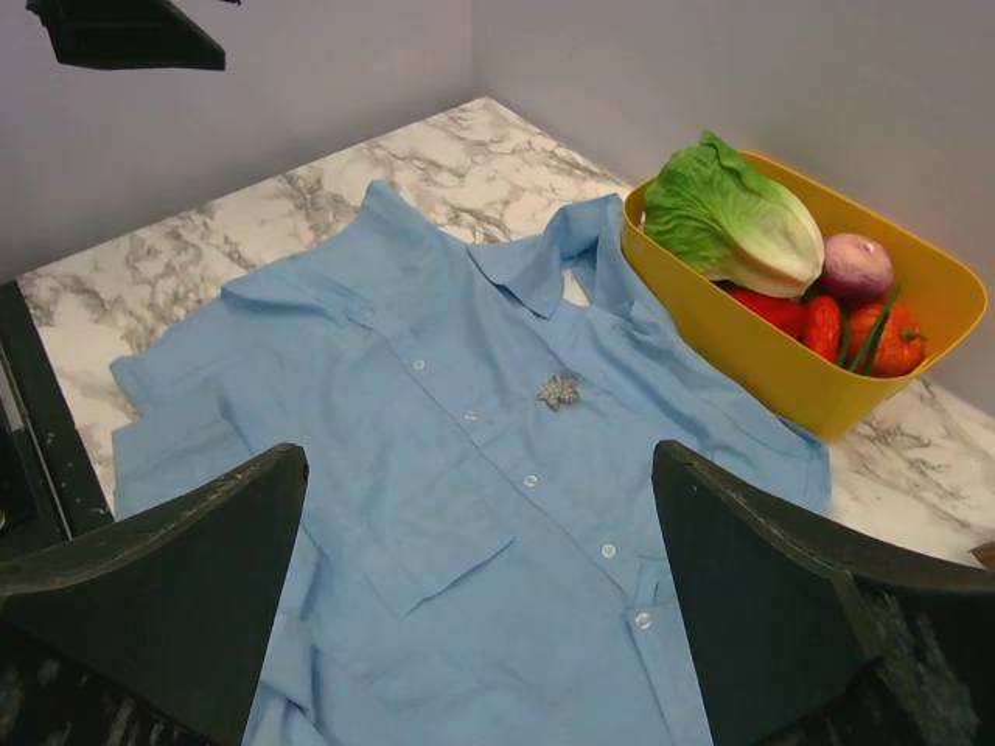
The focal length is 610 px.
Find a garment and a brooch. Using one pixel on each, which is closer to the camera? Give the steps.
Garment: at (478, 594), depth ≈ 47.3 cm
Brooch: at (562, 387), depth ≈ 59.9 cm
Compare the depths: 47.3 < 59.9
Closer to the camera: garment
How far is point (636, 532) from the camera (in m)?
0.51
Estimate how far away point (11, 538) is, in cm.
51.0
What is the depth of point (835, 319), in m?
0.58
